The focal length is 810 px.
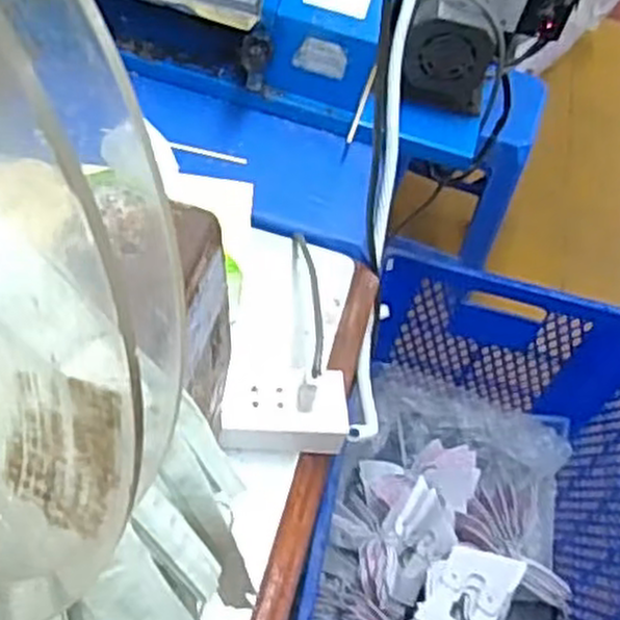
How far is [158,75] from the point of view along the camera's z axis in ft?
3.491

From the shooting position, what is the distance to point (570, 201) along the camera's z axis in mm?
2321

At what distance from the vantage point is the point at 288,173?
40.63 inches

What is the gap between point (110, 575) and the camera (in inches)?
8.02

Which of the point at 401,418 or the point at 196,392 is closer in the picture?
the point at 196,392

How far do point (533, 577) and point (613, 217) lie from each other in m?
1.181

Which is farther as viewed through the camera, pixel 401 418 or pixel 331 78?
pixel 401 418

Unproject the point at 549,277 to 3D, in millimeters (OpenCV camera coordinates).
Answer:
(602, -85, 2186)

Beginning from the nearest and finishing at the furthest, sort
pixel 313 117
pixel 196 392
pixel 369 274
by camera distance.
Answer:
pixel 196 392
pixel 369 274
pixel 313 117

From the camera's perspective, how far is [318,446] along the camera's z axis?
783mm

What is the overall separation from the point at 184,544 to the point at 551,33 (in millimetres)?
1069

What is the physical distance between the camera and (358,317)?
921mm

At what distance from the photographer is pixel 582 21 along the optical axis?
2.235 meters

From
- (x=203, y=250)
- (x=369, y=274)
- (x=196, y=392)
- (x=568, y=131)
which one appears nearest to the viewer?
(x=203, y=250)

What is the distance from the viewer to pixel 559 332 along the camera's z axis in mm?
1519

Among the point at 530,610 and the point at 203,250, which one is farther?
the point at 530,610

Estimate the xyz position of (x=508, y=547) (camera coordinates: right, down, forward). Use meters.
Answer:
(0.333, 0.409, 1.458)

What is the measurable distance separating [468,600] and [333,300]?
69.3cm

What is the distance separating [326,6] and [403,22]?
4.31 inches

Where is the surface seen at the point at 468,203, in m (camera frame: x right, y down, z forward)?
(0.345, -0.240, 1.882)

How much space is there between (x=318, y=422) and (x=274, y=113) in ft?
1.607

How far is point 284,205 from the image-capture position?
3.258ft

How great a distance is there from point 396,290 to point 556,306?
0.271 meters
